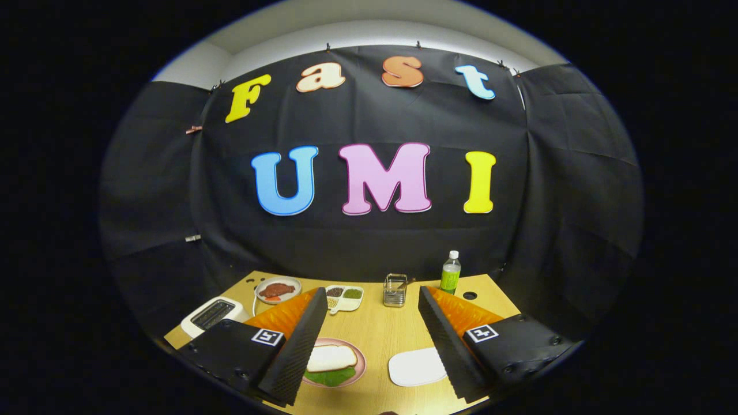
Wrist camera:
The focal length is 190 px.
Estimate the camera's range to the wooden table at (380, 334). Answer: 45.1 centimeters.
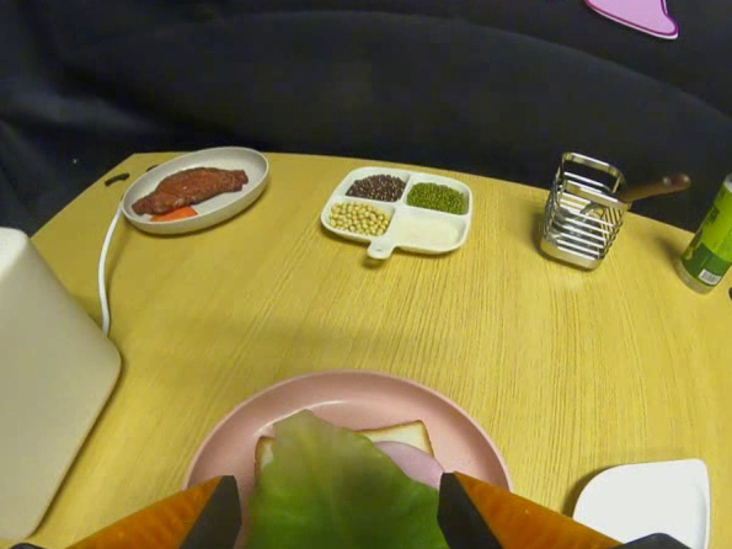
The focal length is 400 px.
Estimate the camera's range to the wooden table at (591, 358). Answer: 31.2 centimeters.
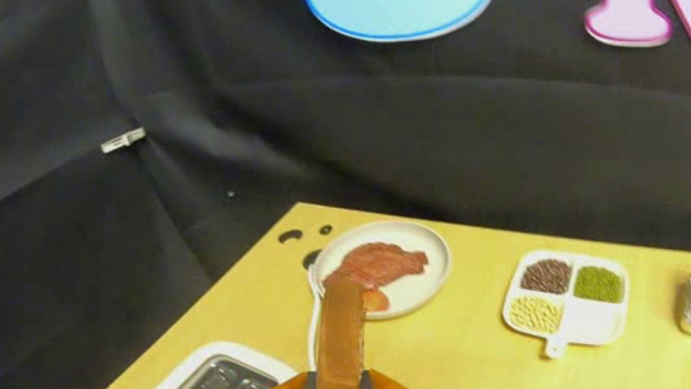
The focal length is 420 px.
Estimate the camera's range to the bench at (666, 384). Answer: 32.2 centimeters.
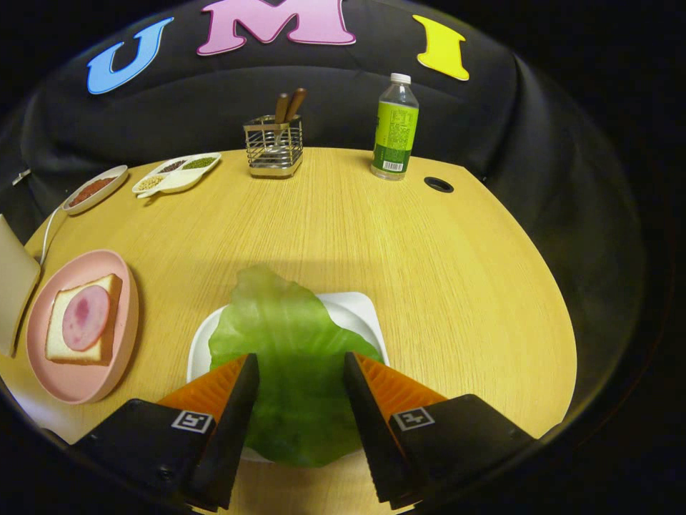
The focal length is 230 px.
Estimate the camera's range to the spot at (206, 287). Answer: 18.6 centimeters.
